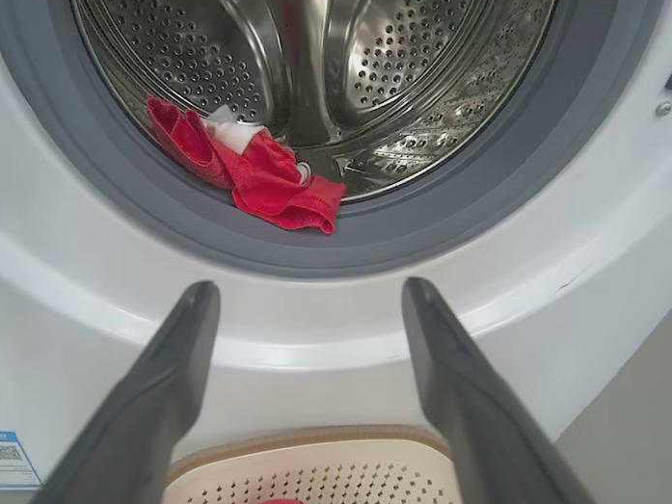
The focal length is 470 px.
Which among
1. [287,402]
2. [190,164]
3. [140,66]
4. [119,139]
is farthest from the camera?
[140,66]

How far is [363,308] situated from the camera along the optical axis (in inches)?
14.42

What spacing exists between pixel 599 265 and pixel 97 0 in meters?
0.582

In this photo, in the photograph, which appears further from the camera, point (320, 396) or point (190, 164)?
point (320, 396)

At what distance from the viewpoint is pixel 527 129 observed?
0.312 meters

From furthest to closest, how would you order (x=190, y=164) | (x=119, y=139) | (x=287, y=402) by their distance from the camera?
(x=287, y=402)
(x=190, y=164)
(x=119, y=139)

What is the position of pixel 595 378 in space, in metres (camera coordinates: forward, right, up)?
(0.444, 0.241, -0.118)

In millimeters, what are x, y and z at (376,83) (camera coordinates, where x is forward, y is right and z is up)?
(612, 53, 218)

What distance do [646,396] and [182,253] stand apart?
2.434ft

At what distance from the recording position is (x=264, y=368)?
0.366 meters

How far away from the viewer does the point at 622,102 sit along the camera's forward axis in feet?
0.948

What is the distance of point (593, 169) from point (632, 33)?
0.286ft

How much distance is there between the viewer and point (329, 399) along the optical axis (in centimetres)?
40.6

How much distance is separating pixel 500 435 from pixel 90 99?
26.7 centimetres

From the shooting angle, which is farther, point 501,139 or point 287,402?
point 287,402

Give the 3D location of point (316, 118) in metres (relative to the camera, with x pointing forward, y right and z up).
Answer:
(0.628, -0.025, 0.178)

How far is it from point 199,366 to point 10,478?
48.5 cm

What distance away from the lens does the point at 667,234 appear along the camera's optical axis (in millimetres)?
336

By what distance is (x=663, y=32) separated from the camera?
0.264 m

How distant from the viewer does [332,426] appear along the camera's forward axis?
1.420ft

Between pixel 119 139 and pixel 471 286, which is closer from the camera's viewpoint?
pixel 119 139

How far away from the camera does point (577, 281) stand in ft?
1.161

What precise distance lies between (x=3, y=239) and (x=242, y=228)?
0.491ft
